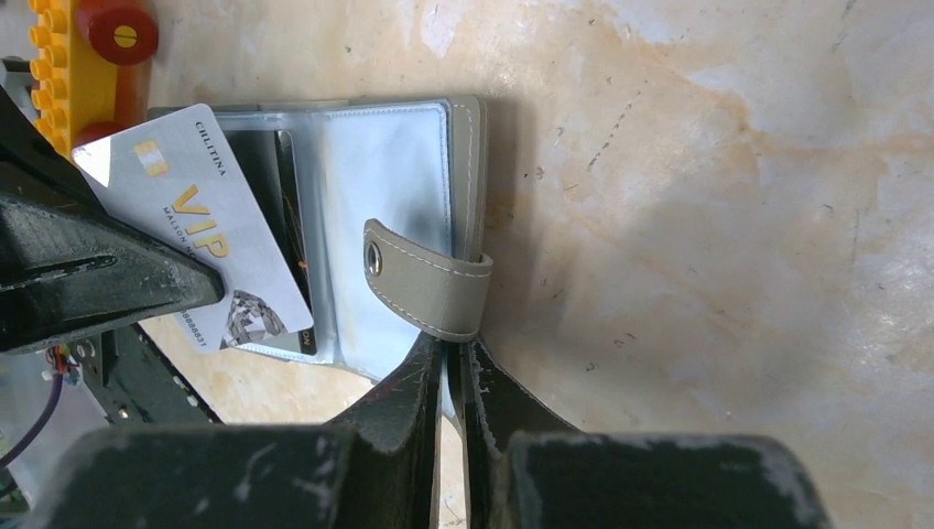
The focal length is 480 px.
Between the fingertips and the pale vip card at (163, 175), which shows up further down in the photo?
The fingertips are further down in the photo.
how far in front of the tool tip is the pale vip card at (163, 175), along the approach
Around 0.049 metres forward.
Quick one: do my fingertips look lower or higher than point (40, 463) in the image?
In the image, the fingertips appear higher than point (40, 463).
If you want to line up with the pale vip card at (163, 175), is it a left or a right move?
Left, judging by the image.
